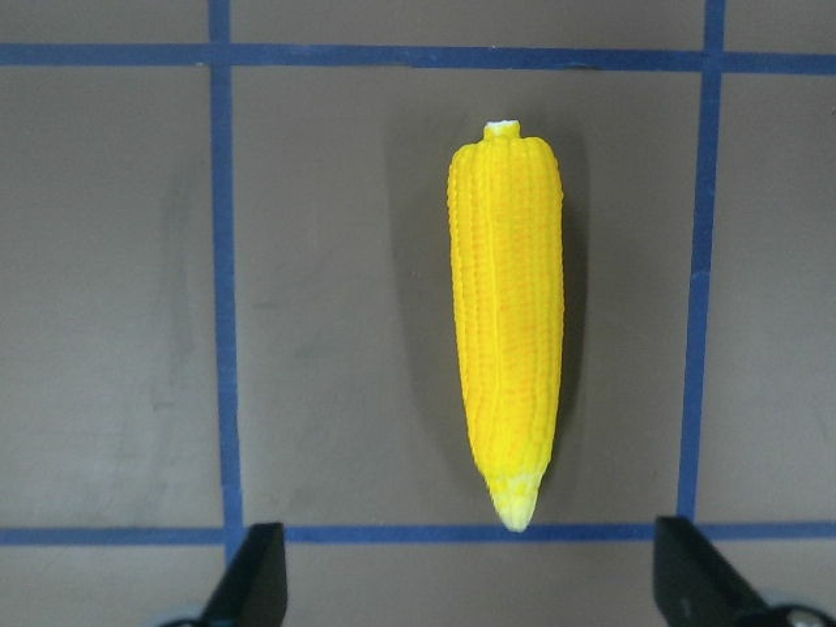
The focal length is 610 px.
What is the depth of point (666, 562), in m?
0.14
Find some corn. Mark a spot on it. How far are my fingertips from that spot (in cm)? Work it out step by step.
Where the fingertips would meet: pixel (465, 534), depth ≈ 16.0 cm
Corn: pixel (503, 183), depth ≈ 25.0 cm
Ahead = object depth - fingertip depth = 25.0 - 16.0 = 9.0 cm
Right of the fingertips ≈ 2.2 cm
Down from the fingertips ≈ -11.2 cm
Straight-line distance = √(ahead² + right² + down²) = √(9.0² + 2.2² + (-11.2)²) = 14.5 cm
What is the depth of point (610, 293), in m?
0.30
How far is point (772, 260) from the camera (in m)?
0.30
